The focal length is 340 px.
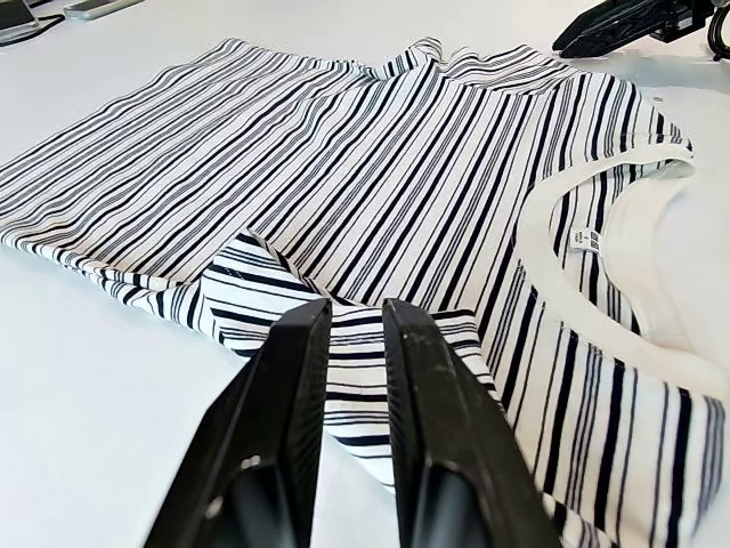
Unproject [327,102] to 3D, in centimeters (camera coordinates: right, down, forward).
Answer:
(-3.8, -17.8, 32.3)

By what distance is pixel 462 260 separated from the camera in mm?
200

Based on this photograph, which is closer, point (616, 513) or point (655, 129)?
point (616, 513)

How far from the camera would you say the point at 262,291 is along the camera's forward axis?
17.0cm

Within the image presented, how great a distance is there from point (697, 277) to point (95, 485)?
0.969ft

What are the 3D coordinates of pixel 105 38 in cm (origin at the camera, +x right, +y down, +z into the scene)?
(-34.8, -33.6, 45.0)

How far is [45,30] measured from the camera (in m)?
0.498

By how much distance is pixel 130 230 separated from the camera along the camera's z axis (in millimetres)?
230

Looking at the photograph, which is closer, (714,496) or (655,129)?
(714,496)

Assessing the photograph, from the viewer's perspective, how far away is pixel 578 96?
294 mm

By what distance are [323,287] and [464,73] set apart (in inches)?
11.05

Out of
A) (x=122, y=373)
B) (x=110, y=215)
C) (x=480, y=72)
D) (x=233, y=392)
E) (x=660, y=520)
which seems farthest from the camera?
(x=480, y=72)

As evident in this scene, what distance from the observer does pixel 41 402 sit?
0.522 feet

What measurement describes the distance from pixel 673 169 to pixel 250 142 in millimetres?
314

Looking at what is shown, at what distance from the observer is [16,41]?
0.476 m

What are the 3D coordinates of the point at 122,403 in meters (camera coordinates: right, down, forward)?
(-0.112, 0.051, 0.158)

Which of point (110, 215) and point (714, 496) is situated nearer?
point (714, 496)

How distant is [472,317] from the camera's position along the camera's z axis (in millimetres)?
174

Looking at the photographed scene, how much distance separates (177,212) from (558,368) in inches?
9.84

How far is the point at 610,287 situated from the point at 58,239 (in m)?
0.332

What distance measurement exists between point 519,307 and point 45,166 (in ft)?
1.213

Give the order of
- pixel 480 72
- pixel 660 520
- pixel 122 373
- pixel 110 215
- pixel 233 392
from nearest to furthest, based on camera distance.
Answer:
1. pixel 233 392
2. pixel 660 520
3. pixel 122 373
4. pixel 110 215
5. pixel 480 72

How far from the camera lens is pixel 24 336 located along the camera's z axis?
18.0 cm
